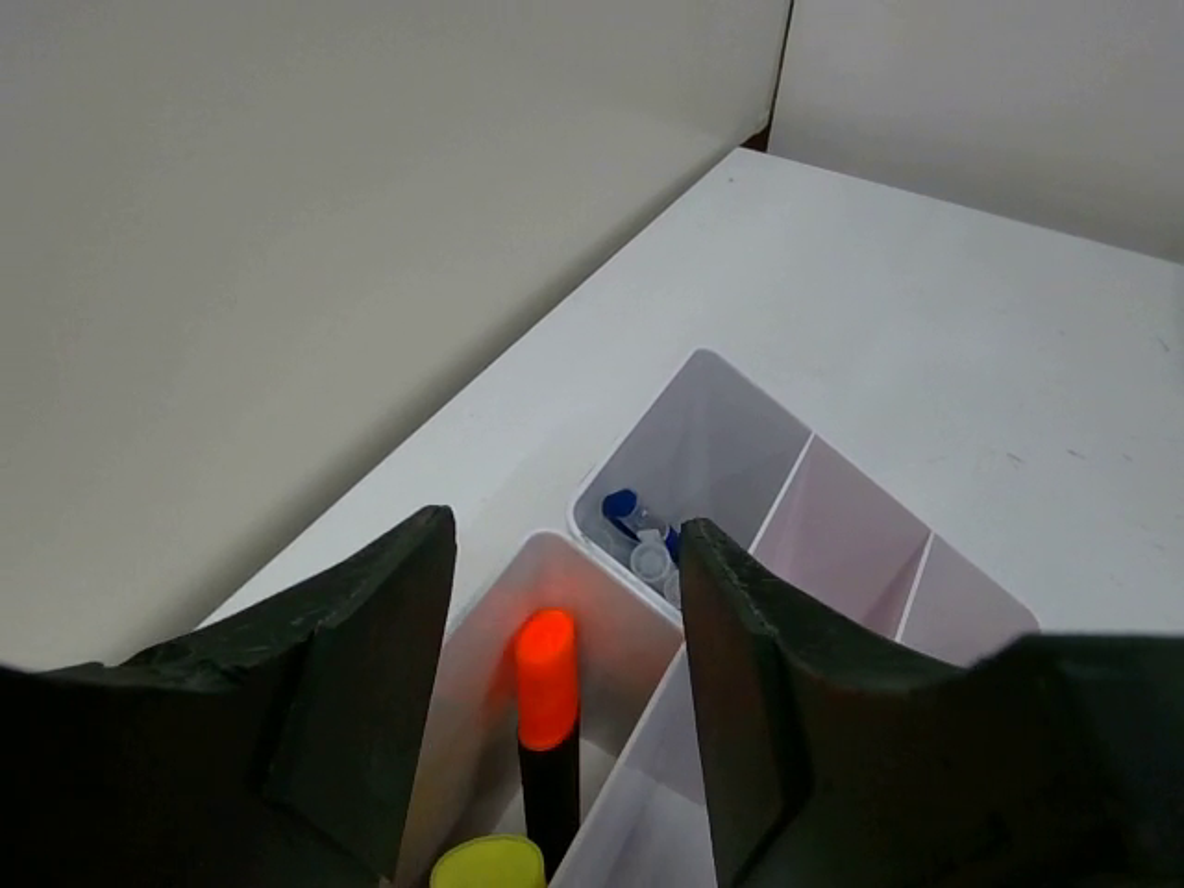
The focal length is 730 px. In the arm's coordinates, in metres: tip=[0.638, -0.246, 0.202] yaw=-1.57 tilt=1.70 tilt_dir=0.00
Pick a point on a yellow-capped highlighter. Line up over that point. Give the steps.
Yellow-capped highlighter: at (491, 863)
Where the gripper would land: (573, 720)
Offset right in the picture ≈ -0.018 m
Offset up in the picture ≈ -0.041 m
Picture right, in the arm's axes = (cos(yaw), sin(yaw)) = (cos(-1.57), sin(-1.57)) = (0.001, -1.000)
Picture up, in the arm's axes = (-sin(yaw), cos(yaw)) = (1.000, 0.001)
Move = offset right * picture right + offset up * picture up = -0.018 * (0.001, -1.000) + (-0.041) * (1.000, 0.001) = (-0.041, 0.018) m
New position = tip + move = (0.638, -0.246) + (-0.041, 0.018) = (0.597, -0.228) m
Distance to move = sqrt((-0.041)^2 + 0.018^2) = 0.045 m
Lined up before moving (within 0.02 m)? 0.045 >= 0.02, so no
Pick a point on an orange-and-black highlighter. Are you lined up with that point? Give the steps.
Orange-and-black highlighter: at (542, 713)
Where the gripper would land: (573, 720)
Offset right in the picture ≈ -0.009 m
Offset up in the picture ≈ 0.001 m
Picture right, in the arm's axes = (cos(yaw), sin(yaw)) = (cos(-1.57), sin(-1.57)) = (0.001, -1.000)
Picture up, in the arm's axes = (-sin(yaw), cos(yaw)) = (1.000, 0.001)
Move = offset right * picture right + offset up * picture up = -0.009 * (0.001, -1.000) + 0.001 * (1.000, 0.001) = (0.001, 0.009) m
New position = tip + move = (0.638, -0.246) + (0.001, 0.009) = (0.639, -0.237) m
Distance to move = sqrt(0.001^2 + 0.009^2) = 0.009 m
Lined up (within 0.02 m)? 0.009 < 0.02, so yes
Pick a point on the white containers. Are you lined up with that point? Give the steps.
White containers: at (713, 435)
Where the gripper would land: (573, 720)
Offset right in the picture ≈ 0.049 m
Offset up in the picture ≈ 0.107 m
Picture right, in the arm's axes = (cos(yaw), sin(yaw)) = (cos(-1.57), sin(-1.57)) = (0.001, -1.000)
Picture up, in the arm's axes = (-sin(yaw), cos(yaw)) = (1.000, 0.001)
Move = offset right * picture right + offset up * picture up = 0.049 * (0.001, -1.000) + 0.107 * (1.000, 0.001) = (0.107, -0.049) m
New position = tip + move = (0.638, -0.246) + (0.107, -0.049) = (0.745, -0.295) m
Distance to move = sqrt(0.107^2 + (-0.049)^2) = 0.118 m
Lined up (within 0.02 m)? 0.118 >= 0.02, so no
